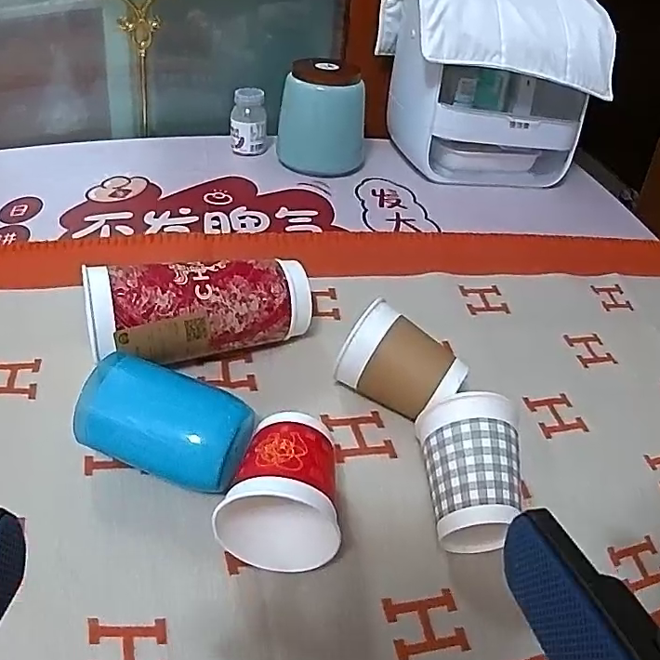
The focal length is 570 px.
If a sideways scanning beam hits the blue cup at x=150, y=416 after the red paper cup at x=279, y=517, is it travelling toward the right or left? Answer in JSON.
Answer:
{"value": "left"}
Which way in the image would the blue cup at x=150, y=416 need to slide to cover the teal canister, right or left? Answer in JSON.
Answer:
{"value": "right"}
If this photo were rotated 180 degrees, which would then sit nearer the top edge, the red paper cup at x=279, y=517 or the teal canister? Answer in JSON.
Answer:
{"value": "the red paper cup"}
